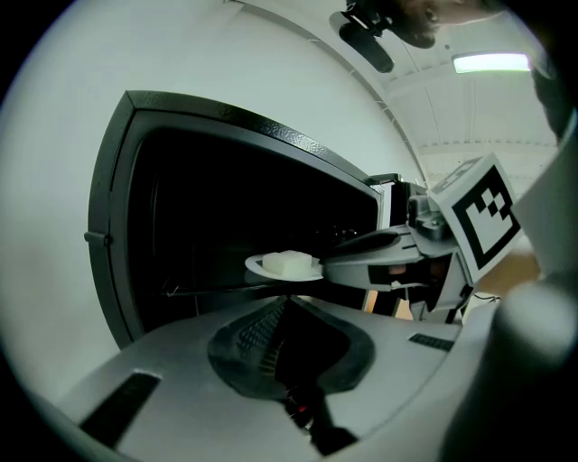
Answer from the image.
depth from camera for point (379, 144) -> Around 50.1 inches.
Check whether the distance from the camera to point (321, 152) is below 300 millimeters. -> yes
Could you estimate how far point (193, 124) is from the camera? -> It's about 2.9 inches away.
